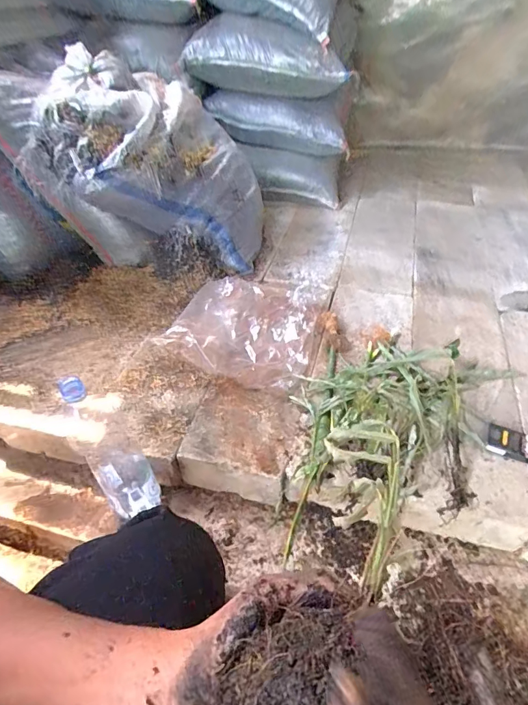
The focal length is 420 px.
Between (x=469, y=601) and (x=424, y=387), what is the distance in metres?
0.374

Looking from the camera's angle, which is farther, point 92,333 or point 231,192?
point 231,192

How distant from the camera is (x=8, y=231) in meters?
1.081

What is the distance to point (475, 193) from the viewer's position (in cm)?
157.1

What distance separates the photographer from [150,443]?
76.6 cm

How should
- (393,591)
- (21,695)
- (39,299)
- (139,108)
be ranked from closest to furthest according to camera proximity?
(21,695) < (393,591) < (139,108) < (39,299)

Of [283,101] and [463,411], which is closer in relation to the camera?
[463,411]

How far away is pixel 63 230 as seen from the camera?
108.9 centimetres

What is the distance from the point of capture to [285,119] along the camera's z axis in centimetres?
142.0

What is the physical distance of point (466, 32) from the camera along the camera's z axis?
1647mm

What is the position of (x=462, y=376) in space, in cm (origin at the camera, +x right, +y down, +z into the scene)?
(41.0, 5.2, 87.1)

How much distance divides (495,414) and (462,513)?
229 millimetres

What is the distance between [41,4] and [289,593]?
1.461 m

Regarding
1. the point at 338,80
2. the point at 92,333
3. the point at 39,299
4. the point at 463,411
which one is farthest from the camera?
the point at 338,80

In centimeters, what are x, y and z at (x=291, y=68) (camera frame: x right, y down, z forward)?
(8.4, -86.5, 131.9)

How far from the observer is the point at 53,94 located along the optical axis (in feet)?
3.041

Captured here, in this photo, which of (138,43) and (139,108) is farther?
(138,43)

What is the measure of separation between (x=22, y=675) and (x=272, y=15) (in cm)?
153.0

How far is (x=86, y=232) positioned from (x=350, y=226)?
835 mm

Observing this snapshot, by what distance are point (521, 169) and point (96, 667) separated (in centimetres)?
205.5

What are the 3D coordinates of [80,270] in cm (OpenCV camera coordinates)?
(-50.1, -22.2, 114.9)

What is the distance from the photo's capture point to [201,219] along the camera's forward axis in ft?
3.579

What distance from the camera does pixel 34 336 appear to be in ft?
3.281
